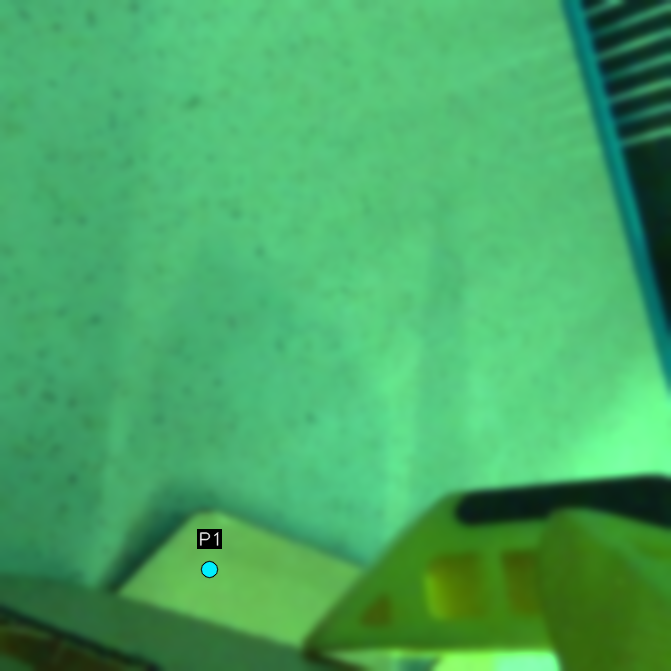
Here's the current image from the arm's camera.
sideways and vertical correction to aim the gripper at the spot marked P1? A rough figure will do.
left 1 cm, down 12 cm
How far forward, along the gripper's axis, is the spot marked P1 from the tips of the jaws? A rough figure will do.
10 cm
